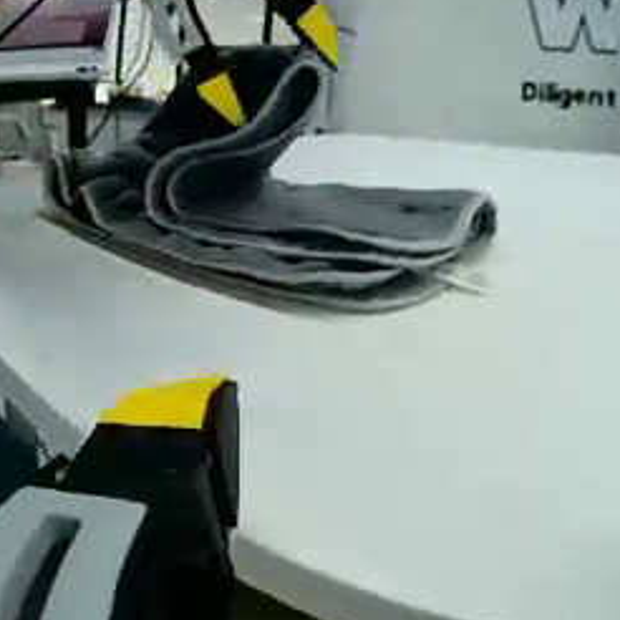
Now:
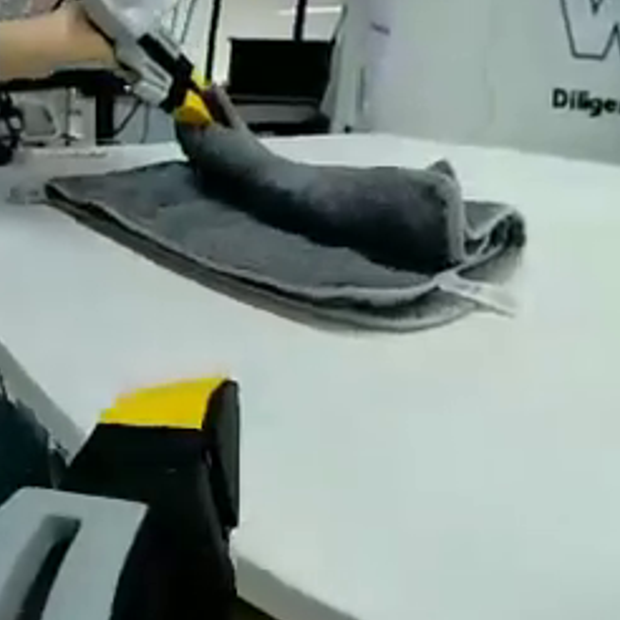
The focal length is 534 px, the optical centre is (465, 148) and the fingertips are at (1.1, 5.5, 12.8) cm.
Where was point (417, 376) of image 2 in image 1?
[402, 361]
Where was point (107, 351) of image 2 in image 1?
[95, 352]
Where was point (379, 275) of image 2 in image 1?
[353, 261]
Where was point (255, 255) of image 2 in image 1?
[229, 247]
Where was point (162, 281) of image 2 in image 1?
[144, 280]
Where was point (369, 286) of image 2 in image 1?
[341, 270]
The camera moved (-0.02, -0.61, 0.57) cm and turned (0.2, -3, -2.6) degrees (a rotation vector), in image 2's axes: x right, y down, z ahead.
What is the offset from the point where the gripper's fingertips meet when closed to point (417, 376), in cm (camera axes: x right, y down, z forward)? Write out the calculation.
Match in image 1: (402, 361)
Lens distortion: too large to triangulate
Depth ≈ 20.4 cm
Right of the camera ≈ -2.0 cm
Down from the camera ≈ 9.3 cm
From the fingertips = (right, down, depth) − fingertips = (-2.0, 9.3, 20.4) − (1.1, 5.5, 12.8) = (-3.1, 3.8, 7.6) cm
Between the fingers? no
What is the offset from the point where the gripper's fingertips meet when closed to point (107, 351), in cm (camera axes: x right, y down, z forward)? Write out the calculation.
Match in image 1: (95, 352)
Lens distortion: too large to triangulate
Depth ≈ 17.1 cm
Right of the camera ≈ -14.7 cm
Down from the camera ≈ 8.3 cm
From the fingertips = (right, down, depth) − fingertips = (-14.7, 8.3, 17.1) − (1.1, 5.5, 12.8) = (-15.8, 2.8, 4.3) cm
Between the fingers? no
